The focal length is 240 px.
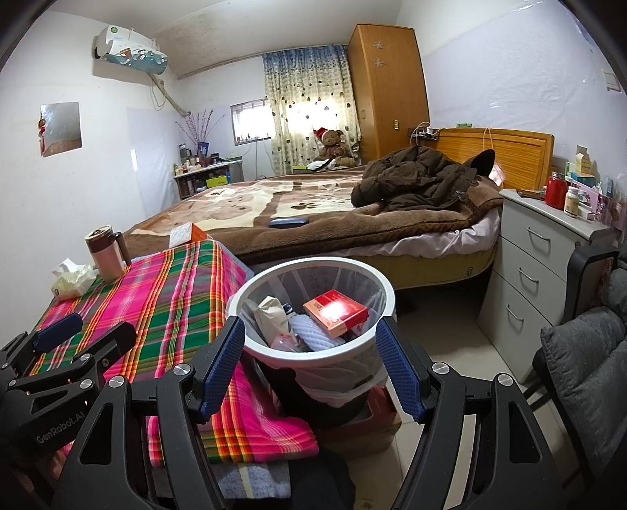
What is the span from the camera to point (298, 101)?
232.5 centimetres

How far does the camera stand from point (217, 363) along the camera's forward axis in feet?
0.280

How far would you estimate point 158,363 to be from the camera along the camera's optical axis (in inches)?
9.71

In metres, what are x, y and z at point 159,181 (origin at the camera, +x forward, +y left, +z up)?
(2.064, 1.521, 0.817)

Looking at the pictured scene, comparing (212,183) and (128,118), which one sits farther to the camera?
(212,183)

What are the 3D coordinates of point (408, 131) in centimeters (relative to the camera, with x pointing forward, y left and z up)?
(179.3, -89.5, 115.2)

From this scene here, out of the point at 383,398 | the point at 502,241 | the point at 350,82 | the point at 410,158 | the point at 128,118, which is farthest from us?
the point at 350,82

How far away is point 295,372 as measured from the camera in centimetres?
25.9

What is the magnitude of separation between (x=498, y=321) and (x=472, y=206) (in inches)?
17.33

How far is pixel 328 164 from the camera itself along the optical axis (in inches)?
95.53

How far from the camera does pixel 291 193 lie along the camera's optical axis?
4.565 feet

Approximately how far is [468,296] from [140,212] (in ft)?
8.248

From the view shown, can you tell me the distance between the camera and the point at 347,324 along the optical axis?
0.304 metres

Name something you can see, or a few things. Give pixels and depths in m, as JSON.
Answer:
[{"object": "crumpled paper bag", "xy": [270, 314], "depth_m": 0.359}, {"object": "red box", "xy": [336, 311], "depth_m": 0.333}, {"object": "bed", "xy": [314, 227], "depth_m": 0.748}, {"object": "bin", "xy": [250, 290], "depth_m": 0.394}]

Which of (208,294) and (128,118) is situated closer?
(208,294)

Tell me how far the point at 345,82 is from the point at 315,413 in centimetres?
292.3

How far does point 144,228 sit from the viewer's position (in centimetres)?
97.2

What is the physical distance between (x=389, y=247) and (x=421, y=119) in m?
1.779
